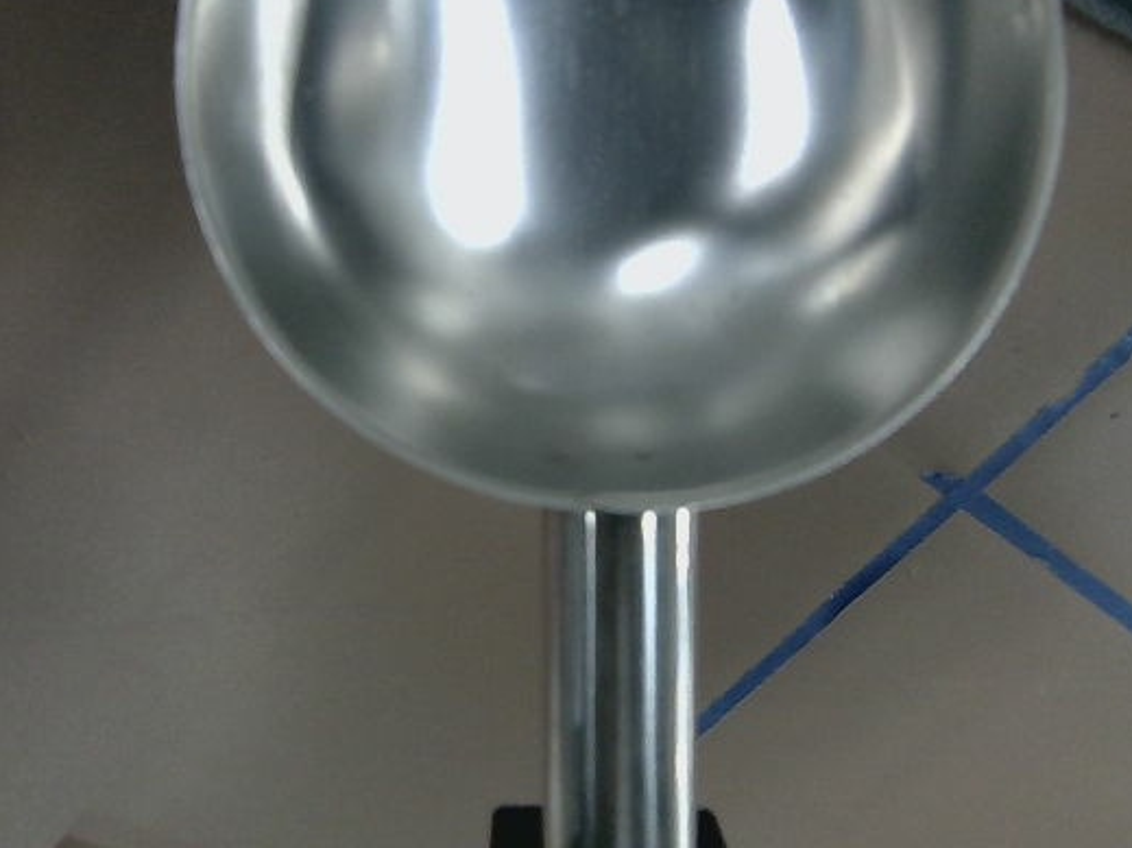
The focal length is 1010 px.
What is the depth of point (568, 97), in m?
0.118
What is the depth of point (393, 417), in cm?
12.0
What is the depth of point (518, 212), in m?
0.119
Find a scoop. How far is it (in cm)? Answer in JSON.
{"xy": [620, 134], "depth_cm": 11.9}
